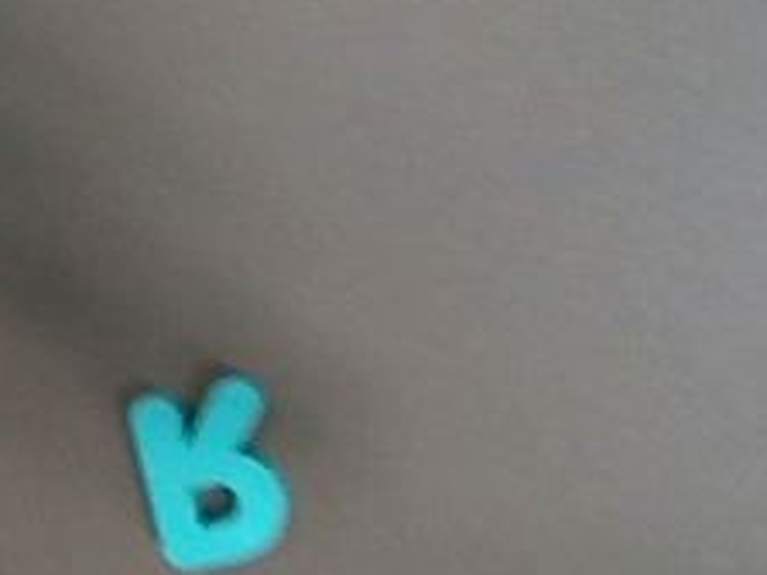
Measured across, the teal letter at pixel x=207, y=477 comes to 2.5 centimetres.
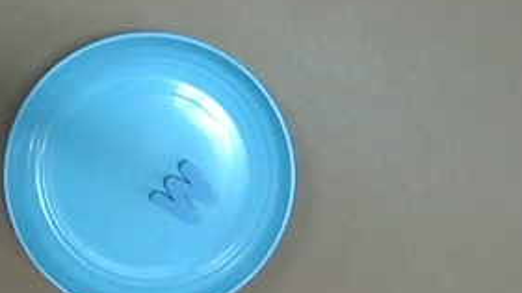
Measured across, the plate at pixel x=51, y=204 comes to 19.8 centimetres.
